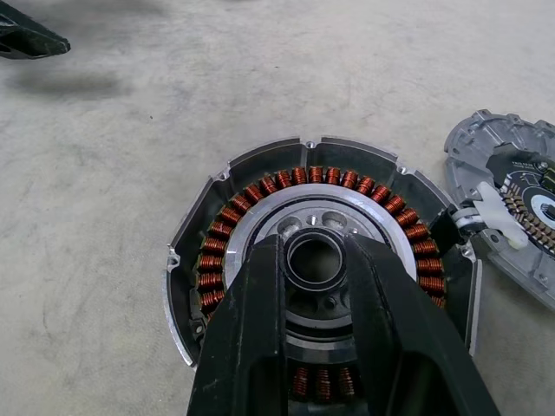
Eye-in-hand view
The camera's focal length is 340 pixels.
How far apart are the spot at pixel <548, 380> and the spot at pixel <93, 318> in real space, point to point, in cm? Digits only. 15.2
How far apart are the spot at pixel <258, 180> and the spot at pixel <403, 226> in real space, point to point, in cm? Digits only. 5.4
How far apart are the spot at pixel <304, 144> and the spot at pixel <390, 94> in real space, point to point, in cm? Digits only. 8.3
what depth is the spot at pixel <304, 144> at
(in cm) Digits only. 12.7
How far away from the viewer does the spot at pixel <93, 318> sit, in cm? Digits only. 11.9
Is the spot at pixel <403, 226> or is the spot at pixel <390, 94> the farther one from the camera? spot at pixel <390, 94>
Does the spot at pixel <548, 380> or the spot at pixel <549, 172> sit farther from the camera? spot at pixel <549, 172>
